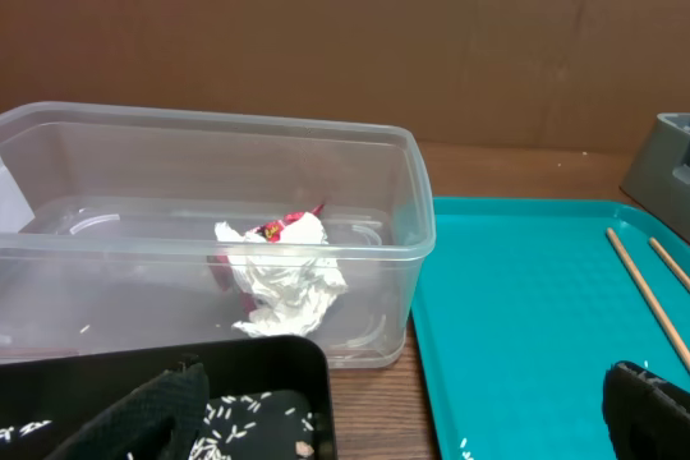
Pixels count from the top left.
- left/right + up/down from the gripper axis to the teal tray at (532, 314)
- Right: 10.3 centimeters, down: 14.0 centimeters.
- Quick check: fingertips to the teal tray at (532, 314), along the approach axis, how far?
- 20.6 centimeters.
